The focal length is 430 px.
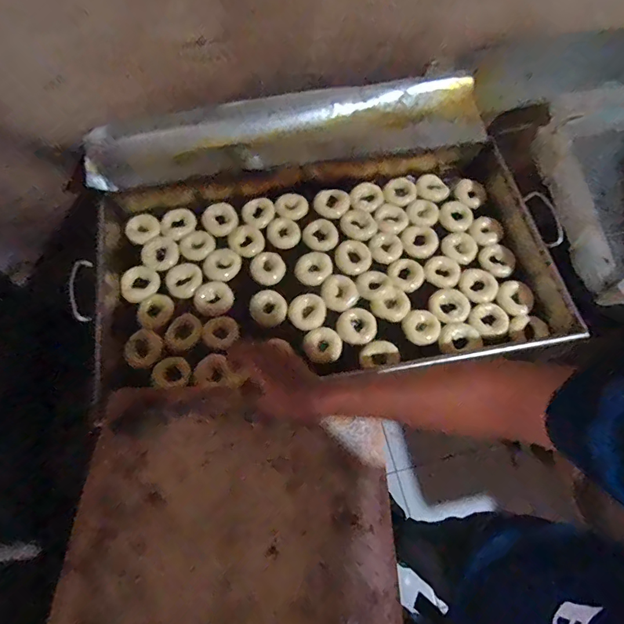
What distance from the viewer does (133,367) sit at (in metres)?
0.799

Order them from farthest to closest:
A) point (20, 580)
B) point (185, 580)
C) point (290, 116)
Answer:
1. point (290, 116)
2. point (20, 580)
3. point (185, 580)

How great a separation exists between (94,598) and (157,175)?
2.485 feet

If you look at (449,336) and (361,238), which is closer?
(449,336)

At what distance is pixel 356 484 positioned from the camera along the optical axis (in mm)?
609

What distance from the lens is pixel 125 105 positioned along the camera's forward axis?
824 millimetres

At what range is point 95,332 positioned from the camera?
76.4 centimetres

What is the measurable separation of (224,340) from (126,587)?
41.0 cm

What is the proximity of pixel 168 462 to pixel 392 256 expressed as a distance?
58.4cm

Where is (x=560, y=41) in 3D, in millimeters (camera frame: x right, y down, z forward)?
(576, -627, 996)

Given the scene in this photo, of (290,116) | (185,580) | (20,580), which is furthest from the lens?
(290,116)

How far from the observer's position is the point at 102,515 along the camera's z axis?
23.62 inches

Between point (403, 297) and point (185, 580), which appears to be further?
point (403, 297)

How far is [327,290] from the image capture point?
2.865 ft

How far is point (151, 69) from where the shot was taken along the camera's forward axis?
0.787 meters

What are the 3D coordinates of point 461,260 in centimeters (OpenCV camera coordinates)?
(31.3, -10.9, 90.1)

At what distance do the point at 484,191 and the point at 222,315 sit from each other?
25.33 inches

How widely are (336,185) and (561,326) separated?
0.541 metres

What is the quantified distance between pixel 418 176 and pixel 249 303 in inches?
19.13

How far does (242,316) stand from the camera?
2.809ft

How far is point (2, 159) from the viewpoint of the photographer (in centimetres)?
84.9

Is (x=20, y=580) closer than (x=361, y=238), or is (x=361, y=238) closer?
(x=20, y=580)

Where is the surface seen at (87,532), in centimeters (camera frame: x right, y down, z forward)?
(-31.0, 30.4, 59.3)
